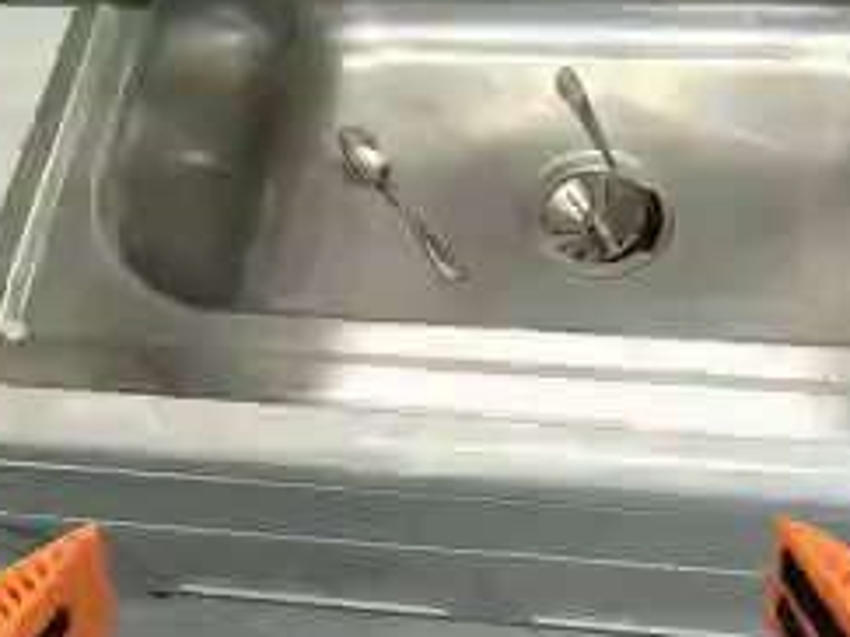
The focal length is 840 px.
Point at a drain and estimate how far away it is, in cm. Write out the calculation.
Location: (603, 222)
Opposite edges: (540, 190), (659, 250)
Span in the image = √((659 − 540)² + (250 − 190)²) = 133 px
Physical span ≈ 10.3 cm
Depth = focal length × physical span ÷ span in the image = 840 × 10.3 ÷ 133 = 65.1 cm
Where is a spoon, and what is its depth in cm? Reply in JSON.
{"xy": [365, 159], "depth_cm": 66.1}
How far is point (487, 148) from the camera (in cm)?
67.0
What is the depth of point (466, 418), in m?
0.361
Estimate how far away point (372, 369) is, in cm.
37.3
